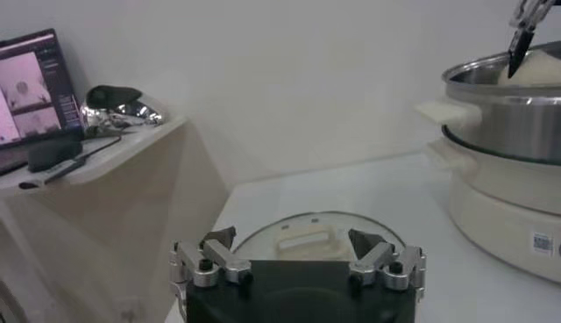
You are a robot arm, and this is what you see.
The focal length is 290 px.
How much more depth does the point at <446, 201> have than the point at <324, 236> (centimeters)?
approximately 9.0 centimetres
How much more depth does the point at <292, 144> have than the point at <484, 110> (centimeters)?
approximately 41.7 centimetres
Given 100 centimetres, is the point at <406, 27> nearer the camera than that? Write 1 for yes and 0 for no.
1
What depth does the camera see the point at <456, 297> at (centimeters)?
approximately 33.1 centimetres
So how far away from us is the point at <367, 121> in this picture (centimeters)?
approximately 67.8 centimetres
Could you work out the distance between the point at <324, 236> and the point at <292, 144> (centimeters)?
approximately 35.0 centimetres
